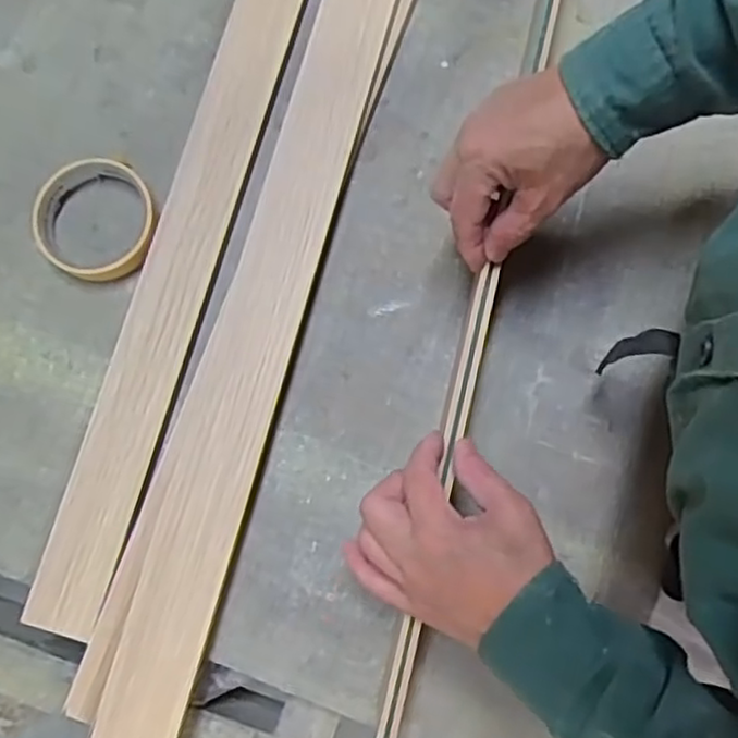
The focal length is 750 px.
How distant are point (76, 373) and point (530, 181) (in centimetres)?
35.1

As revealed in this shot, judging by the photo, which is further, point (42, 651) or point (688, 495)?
point (42, 651)

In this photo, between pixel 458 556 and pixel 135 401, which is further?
pixel 135 401

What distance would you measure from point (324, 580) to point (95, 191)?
13.26 inches

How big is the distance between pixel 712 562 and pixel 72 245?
478 mm

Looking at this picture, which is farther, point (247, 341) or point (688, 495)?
point (247, 341)

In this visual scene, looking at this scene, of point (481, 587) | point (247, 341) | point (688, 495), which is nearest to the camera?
point (688, 495)

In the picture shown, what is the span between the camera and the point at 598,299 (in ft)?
1.827

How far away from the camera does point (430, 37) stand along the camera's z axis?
23.07 inches

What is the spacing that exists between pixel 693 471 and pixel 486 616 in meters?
0.137

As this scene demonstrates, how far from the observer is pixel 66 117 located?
0.583m

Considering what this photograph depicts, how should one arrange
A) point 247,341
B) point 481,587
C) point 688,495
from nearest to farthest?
point 688,495 < point 481,587 < point 247,341

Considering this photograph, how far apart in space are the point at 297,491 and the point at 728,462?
0.301 meters

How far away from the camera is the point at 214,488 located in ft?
1.693

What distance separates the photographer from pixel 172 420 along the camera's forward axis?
21.55 inches

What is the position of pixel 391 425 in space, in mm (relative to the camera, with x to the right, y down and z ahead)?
(16, 41, 547)

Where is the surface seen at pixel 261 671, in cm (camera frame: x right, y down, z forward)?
(-7.4, 20.9, 52.2)

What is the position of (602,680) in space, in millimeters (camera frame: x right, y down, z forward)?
(114, 152, 369)

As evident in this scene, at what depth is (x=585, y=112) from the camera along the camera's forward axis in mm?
397

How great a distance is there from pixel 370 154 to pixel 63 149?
0.773 ft

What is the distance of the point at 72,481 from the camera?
53.4 centimetres

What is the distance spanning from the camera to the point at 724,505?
1.064ft

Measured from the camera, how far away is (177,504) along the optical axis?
51.4 cm
